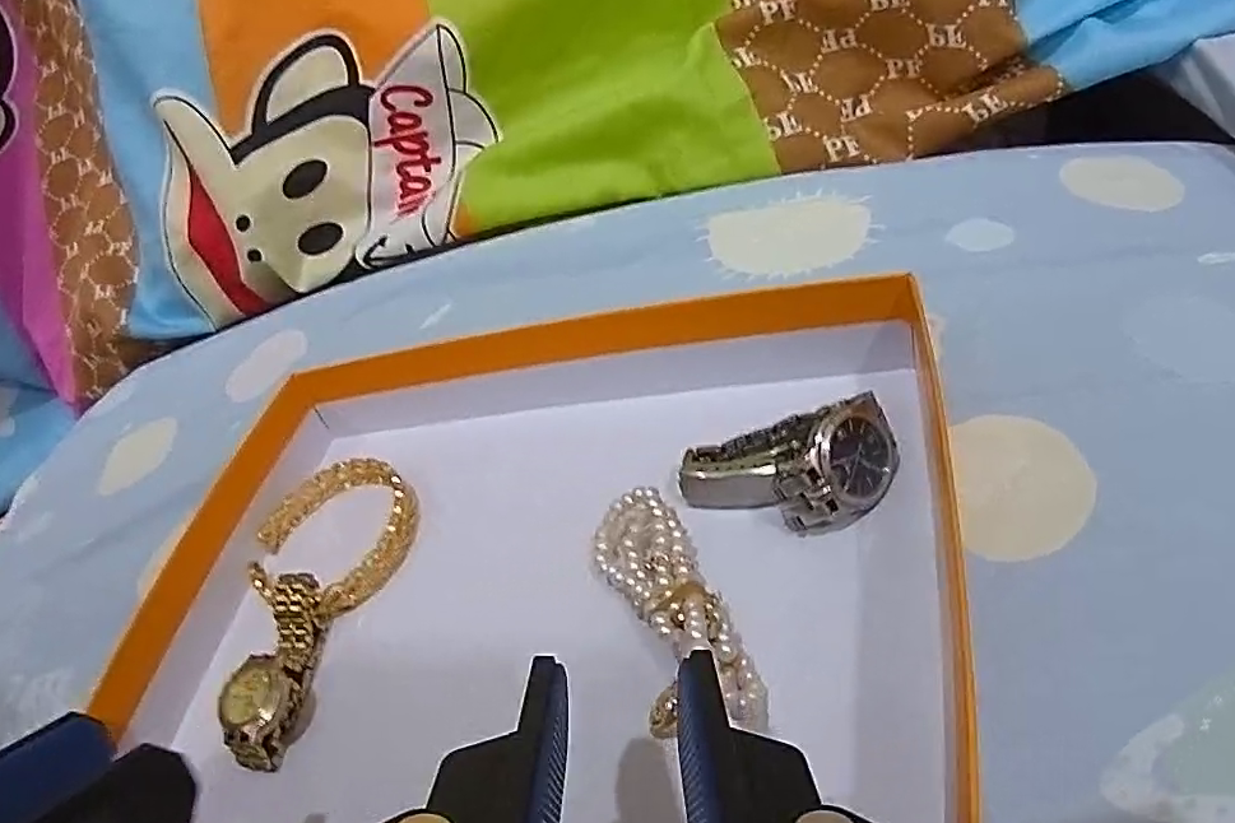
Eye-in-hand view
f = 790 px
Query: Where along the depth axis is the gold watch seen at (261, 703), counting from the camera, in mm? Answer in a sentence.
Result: In camera coordinates, the gold watch seen at (261, 703) has a depth of 181 mm.
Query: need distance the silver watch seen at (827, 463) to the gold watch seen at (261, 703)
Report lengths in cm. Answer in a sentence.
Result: From the silver watch seen at (827, 463) to the gold watch seen at (261, 703) it is 15.1 cm.
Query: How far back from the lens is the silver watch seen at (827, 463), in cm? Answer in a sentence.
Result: Relative to the camera, the silver watch seen at (827, 463) sits at a depth of 17.5 cm.
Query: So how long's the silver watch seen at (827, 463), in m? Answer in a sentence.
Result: In real life, the silver watch seen at (827, 463) is about 0.049 m long.
